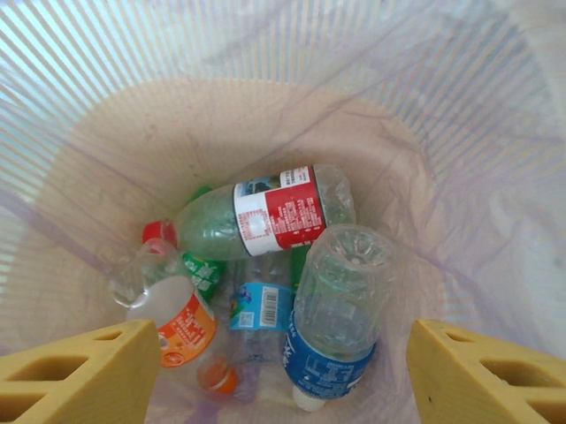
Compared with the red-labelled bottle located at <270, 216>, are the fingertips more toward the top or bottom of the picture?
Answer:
bottom
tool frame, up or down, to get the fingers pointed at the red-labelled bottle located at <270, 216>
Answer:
down
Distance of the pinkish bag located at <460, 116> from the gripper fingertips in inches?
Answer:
5.0
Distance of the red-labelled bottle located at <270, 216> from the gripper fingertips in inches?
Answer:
6.8
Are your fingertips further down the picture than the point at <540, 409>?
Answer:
no
